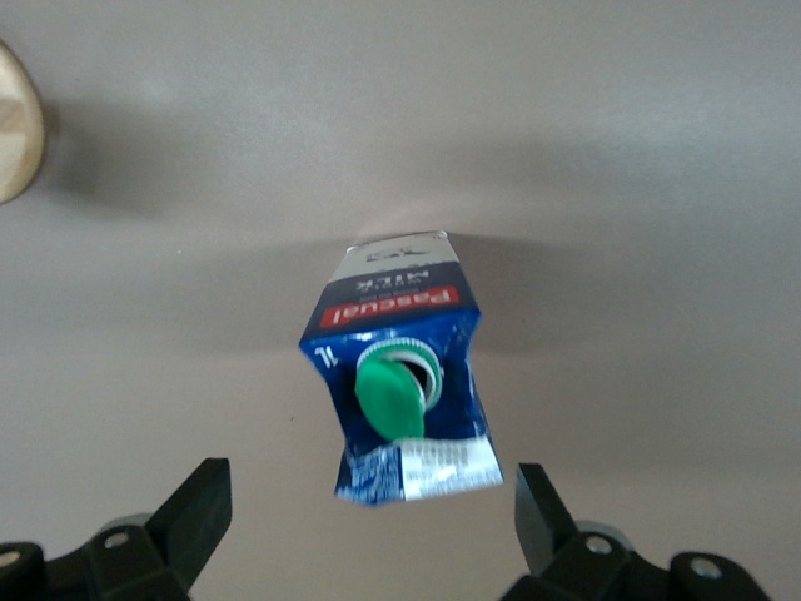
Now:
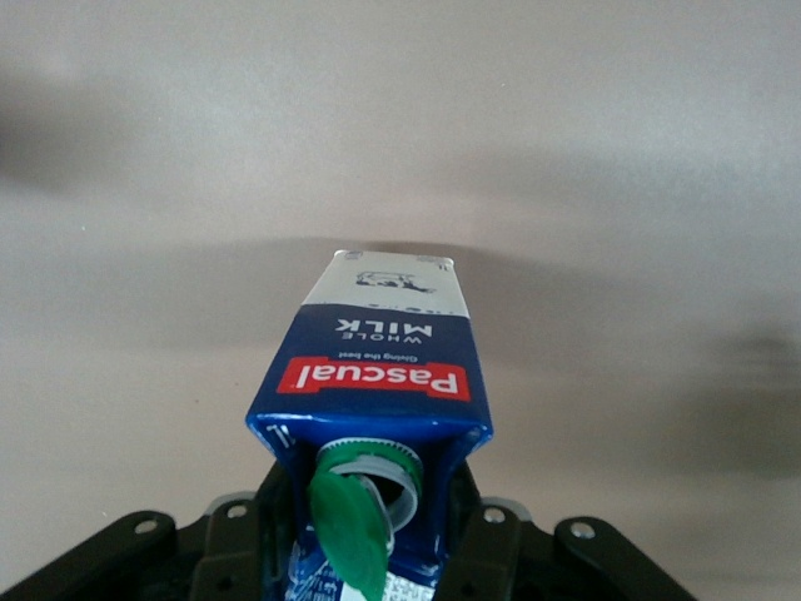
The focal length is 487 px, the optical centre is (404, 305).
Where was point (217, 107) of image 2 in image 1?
[311, 123]
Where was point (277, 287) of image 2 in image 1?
hidden
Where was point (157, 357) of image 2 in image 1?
[246, 377]
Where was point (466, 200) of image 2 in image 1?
[560, 208]
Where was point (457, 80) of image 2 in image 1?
[553, 88]
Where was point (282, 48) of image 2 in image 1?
[378, 62]
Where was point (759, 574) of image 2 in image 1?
out of view
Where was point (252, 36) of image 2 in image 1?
[348, 52]
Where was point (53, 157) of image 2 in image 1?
[145, 180]
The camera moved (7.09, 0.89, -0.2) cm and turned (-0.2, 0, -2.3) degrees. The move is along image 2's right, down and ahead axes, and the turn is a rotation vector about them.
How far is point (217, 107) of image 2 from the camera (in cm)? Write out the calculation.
Match in image 1: (311, 123)
Lens distortion: small
Without the rotation = (311, 123) rotated by (0.2, 0, 2.3) degrees = (318, 117)
Disparity in x = 318 − 217 = 101 px
Pixels from centre = 318 − 404 = -86 px
Depth = (focal length × move right − pixels from centre × move ahead) ÷ disparity = (487 × 7.09 − (-86) × (-0.2)) ÷ 101 = (3452.83 − 17.2) ÷ 101 = 3435.63 ÷ 101 = 34.0 cm
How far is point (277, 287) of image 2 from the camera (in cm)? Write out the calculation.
Match in image 1: hidden, so can't triangulate
Estimated depth ≈ 37.2 cm
